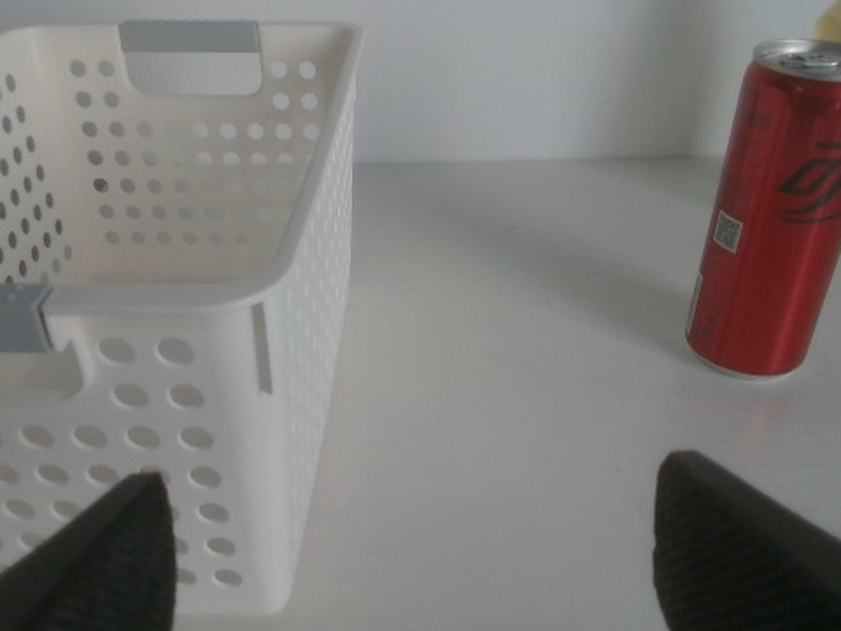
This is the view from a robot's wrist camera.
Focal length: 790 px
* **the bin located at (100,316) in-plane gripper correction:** left 2.8 inches / up 0.2 inches
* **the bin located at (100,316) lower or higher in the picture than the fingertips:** higher
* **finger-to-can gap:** 10.7 inches
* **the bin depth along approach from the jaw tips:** 2.8 inches
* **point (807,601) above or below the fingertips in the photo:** below
